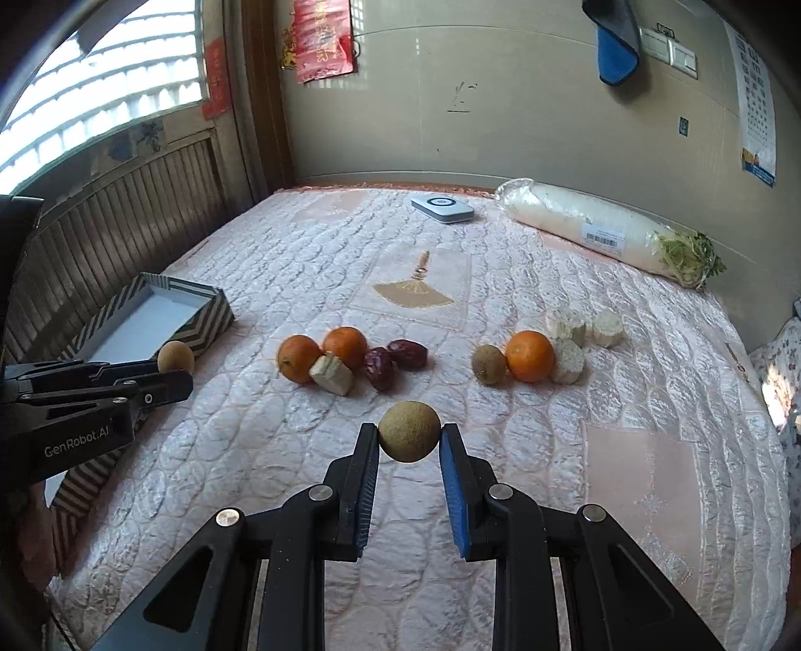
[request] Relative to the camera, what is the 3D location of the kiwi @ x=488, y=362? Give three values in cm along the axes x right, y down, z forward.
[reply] (5.5, 0.4, 19.3)
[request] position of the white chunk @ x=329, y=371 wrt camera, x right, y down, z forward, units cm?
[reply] (-4.5, 1.0, 18.6)
